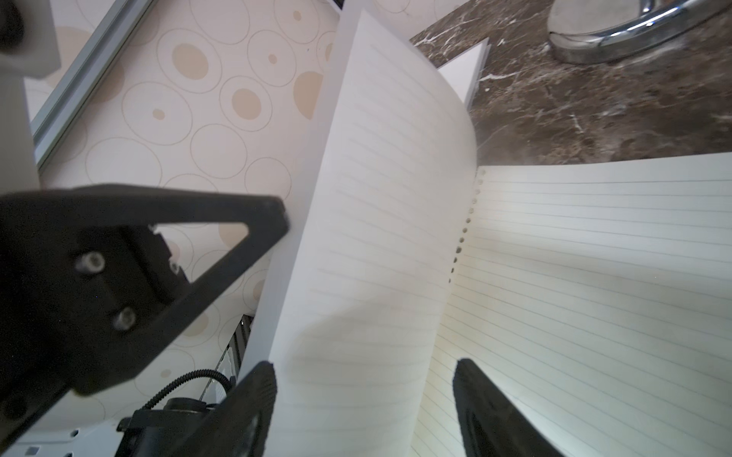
Swiping the small notebook seen at (557, 273) away from the gripper: left or right, from the camera's view?
A. right
B. left
Answer:
A.
If the image were flipped top to bottom before planning, on which side, left or right, would the page seen at (588, 311) appear?
A. right
B. left
Answer:
A.
